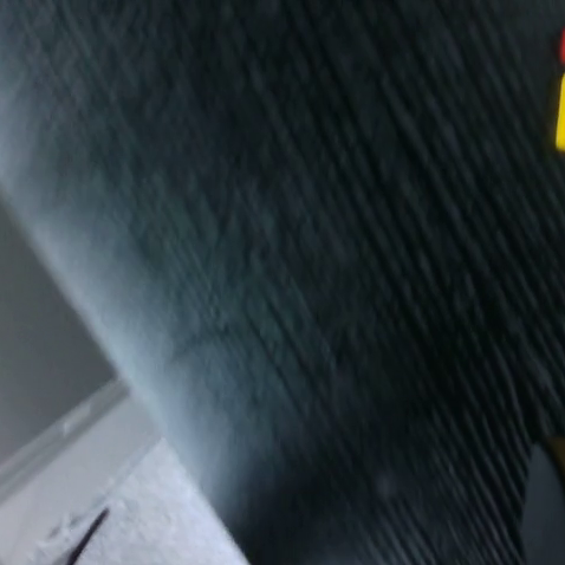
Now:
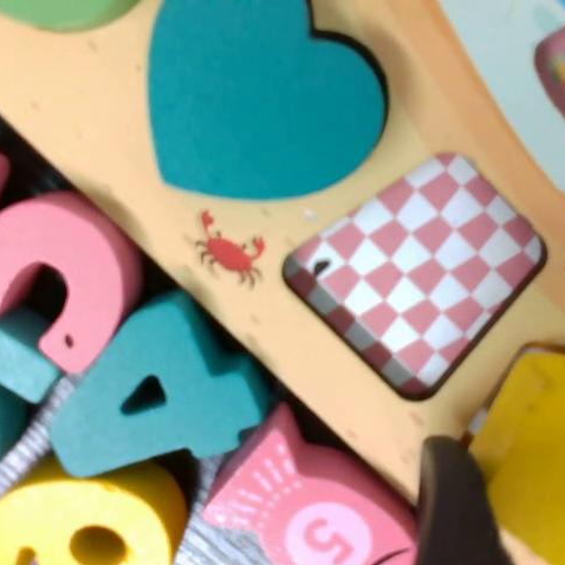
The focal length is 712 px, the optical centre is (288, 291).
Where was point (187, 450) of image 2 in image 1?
out of view
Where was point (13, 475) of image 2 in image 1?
out of view
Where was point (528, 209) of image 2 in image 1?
out of view
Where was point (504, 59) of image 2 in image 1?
out of view
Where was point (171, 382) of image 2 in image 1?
out of view
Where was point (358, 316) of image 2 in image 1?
out of view
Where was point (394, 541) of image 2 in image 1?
out of view
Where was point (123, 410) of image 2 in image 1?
out of view
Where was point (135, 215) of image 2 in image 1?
out of view
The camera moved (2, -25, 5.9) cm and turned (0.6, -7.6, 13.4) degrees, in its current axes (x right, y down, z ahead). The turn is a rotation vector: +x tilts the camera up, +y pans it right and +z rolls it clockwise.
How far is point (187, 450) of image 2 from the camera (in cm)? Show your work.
In image 1: out of view, so can't triangulate
Depth by eye ~ 14.4 cm
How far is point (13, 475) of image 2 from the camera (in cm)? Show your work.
In image 1: out of view, so can't triangulate
Depth by eye ~ 14.9 cm
